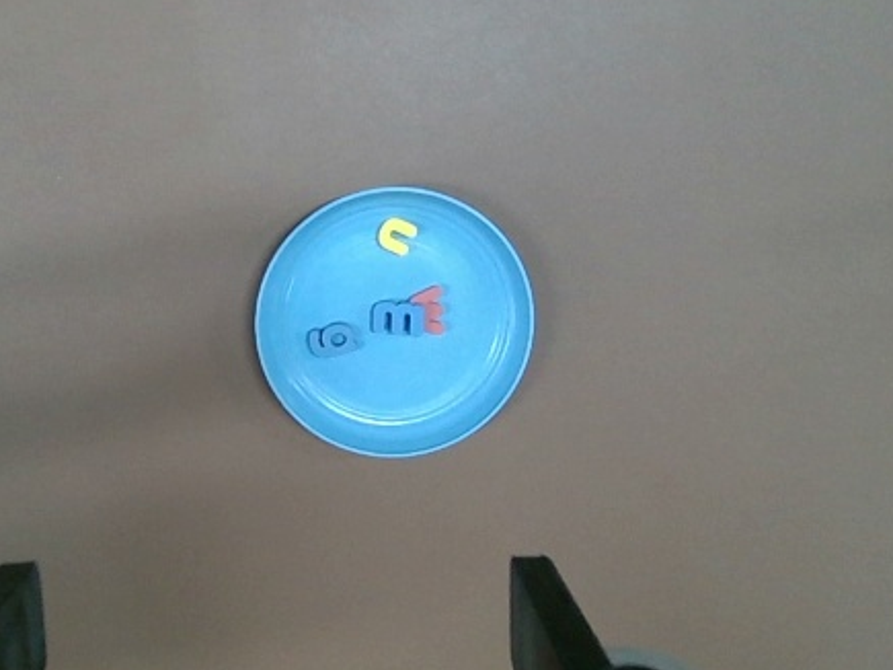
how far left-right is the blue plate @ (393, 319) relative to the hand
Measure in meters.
Looks like 0.060 meters to the right.
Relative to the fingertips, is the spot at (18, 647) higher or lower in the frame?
The spot at (18, 647) is lower in the frame.
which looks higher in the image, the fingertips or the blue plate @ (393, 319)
The blue plate @ (393, 319) is higher in the image.
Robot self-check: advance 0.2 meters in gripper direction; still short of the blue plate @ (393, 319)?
Yes
